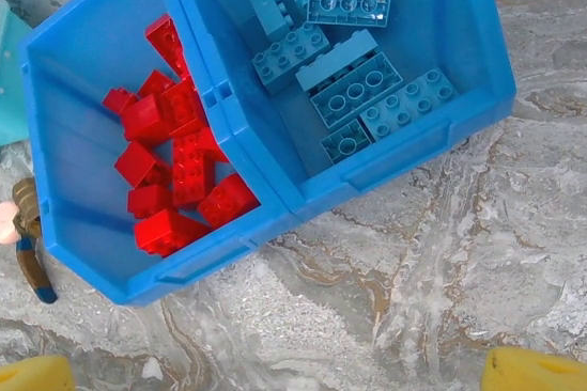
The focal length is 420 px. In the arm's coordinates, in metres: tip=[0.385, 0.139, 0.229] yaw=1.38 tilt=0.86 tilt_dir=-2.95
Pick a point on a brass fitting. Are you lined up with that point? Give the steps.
Brass fitting: at (29, 207)
Where the gripper would land if it went straight down: (405, 361)
Error right in the image ≈ -0.339 m
Error up in the image ≈ 0.151 m
Image right, in the arm's axes = (cos(yaw), sin(yaw)) = (cos(1.38), sin(1.38)) = (0.190, 0.982)
Image up, in the arm's axes = (-sin(yaw), cos(yaw)) = (-0.982, 0.190)
Move = error right × image right + error up × image up = -0.339 × (0.190, 0.982) + 0.151 × (-0.982, 0.190) = (-0.213, -0.304) m
Target = tip + move = (0.385, 0.139) + (-0.213, -0.304) = (0.172, -0.165) m
Distance to move = √((-0.213)² + (-0.304)²) = 0.371 m
Lined up (within 0.02 m)? 0.371 ≥ 0.02, so no
